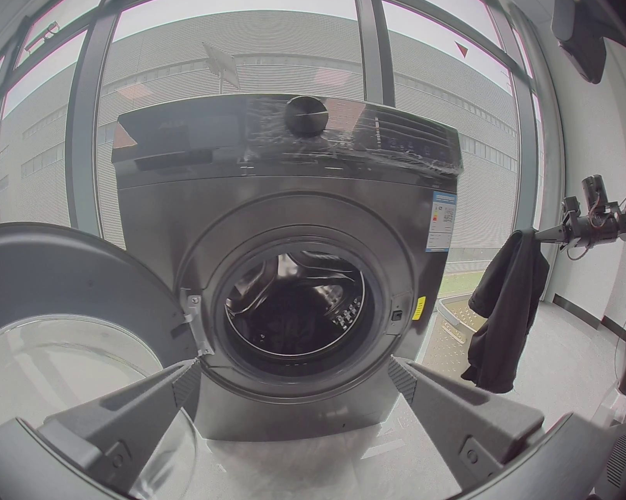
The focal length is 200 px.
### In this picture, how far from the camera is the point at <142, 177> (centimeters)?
22.0 cm

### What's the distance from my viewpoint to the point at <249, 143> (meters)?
0.236 m

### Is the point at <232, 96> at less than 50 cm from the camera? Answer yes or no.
yes

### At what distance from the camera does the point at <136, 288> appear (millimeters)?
181 mm

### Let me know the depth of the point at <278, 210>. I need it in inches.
11.3 in

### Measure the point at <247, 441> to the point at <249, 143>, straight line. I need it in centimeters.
75.2 cm

